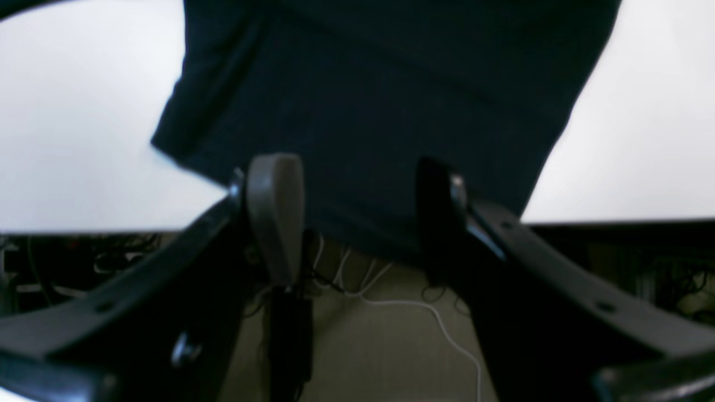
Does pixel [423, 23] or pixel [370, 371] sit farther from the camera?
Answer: pixel [370, 371]
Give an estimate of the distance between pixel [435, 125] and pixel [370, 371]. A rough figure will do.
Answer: 87 cm
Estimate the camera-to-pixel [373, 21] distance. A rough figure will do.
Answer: 18 cm
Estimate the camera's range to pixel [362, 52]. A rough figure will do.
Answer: 18 cm
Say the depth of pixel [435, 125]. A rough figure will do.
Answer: 18 cm
